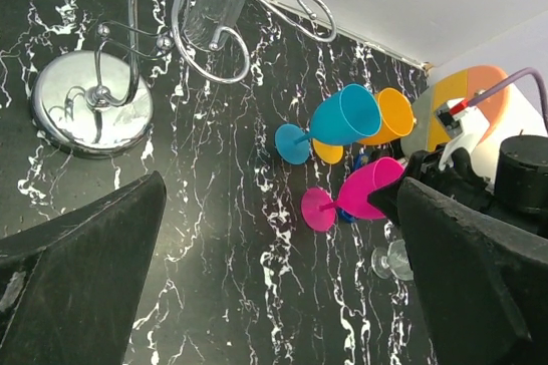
Input: Does the rack at <77, 110> lie left or right of the jaws? Answer in JSON.
Output: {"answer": "left"}
Input: How far must the jaws travel forward to reach the level of the rack at <77, 110>, in cm? Answer in JSON.
Output: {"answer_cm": 24.3}
